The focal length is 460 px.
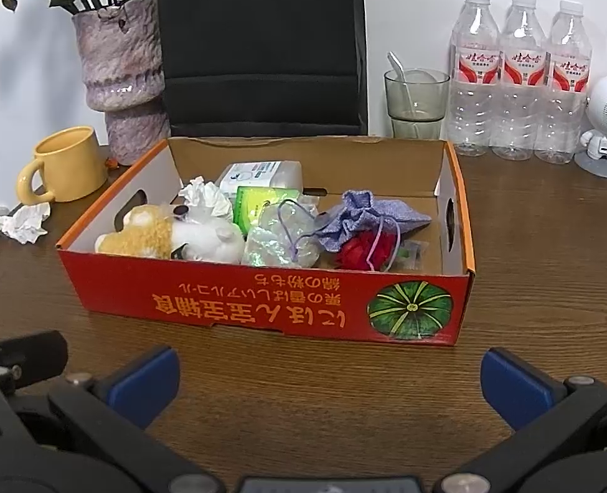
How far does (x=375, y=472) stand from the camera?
9.96 inches

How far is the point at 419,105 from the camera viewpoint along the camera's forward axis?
1.787ft

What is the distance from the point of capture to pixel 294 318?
0.34m

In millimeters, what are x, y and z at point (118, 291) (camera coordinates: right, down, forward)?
(-153, 37, 360)

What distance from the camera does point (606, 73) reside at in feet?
1.70

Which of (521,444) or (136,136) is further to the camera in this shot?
(136,136)

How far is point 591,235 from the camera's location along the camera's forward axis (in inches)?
16.77

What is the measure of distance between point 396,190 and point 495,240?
127mm

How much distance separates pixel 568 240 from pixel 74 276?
477 mm

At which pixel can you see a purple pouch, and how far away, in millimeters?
(367, 219), 357 millimeters

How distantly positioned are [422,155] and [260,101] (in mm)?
211

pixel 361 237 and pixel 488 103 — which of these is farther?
pixel 488 103

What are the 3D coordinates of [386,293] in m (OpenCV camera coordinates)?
(0.055, 0.031, 0.304)

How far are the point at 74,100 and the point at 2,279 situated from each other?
0.42 meters

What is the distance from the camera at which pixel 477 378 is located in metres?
0.30

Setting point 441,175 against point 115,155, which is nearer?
point 441,175

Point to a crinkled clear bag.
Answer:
[281, 243]

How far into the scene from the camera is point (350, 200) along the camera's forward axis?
366 mm

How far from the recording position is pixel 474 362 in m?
0.32

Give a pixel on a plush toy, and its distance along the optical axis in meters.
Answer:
(157, 234), 0.396 meters
